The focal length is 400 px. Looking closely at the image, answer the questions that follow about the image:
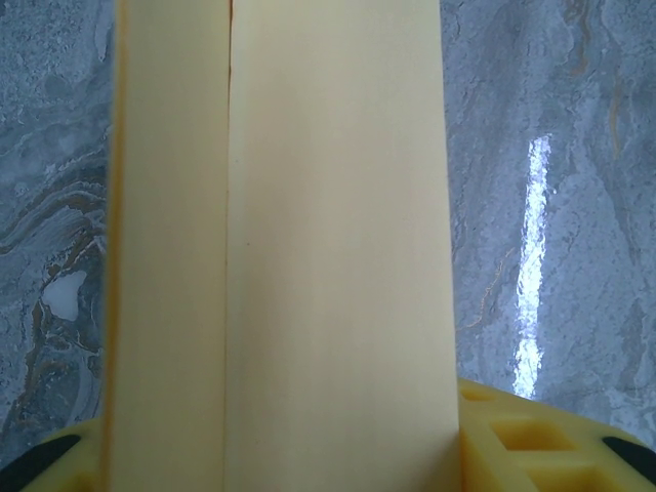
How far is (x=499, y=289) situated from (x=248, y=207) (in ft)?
0.44

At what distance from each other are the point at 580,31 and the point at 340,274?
189 mm

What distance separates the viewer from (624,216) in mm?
168

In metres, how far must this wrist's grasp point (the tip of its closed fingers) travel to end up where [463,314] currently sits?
0.09

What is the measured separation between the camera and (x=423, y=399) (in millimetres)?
65

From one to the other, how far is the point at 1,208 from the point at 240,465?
0.612 ft

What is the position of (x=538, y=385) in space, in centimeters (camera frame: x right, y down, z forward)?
(8.3, 5.6, 16.1)

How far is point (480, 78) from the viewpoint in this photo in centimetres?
17.9

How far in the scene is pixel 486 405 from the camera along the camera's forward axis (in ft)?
0.24

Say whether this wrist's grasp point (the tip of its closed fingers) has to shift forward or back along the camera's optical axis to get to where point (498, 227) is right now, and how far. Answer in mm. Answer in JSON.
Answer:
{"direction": "forward", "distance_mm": 77}

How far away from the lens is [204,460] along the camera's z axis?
60 millimetres

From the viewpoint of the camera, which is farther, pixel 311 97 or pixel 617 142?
pixel 617 142

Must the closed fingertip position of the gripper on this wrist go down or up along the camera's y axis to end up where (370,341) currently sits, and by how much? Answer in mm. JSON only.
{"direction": "up", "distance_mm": 20}

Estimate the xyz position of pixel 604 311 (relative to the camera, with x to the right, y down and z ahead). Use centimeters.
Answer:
(11.2, 2.6, 16.4)

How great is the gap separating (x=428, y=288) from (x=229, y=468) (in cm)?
4.2

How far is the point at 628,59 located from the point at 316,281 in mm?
196

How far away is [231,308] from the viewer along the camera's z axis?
63 millimetres

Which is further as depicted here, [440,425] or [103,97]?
[103,97]

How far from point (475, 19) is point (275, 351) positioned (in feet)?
0.61

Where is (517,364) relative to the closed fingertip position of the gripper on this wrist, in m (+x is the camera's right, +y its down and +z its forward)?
(0.073, 0.013, 0.069)

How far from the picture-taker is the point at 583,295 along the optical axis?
165mm

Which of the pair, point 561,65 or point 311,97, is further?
point 561,65

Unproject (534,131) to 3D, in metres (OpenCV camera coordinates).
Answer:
(0.088, -0.050, 0.175)

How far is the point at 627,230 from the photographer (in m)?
0.17

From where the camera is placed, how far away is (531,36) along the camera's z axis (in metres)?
0.18
